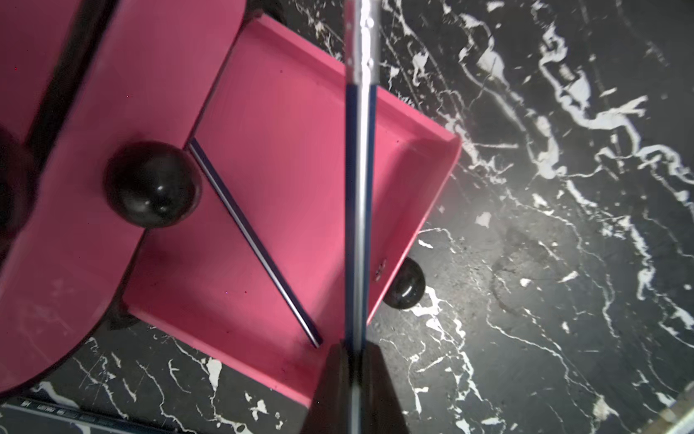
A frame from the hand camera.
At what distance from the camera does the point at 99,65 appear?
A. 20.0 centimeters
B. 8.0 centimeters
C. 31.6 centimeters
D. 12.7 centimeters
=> B
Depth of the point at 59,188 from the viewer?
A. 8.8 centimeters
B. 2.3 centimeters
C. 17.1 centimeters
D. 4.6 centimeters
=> A
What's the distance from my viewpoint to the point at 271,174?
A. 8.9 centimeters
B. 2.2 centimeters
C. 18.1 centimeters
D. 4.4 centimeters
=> C
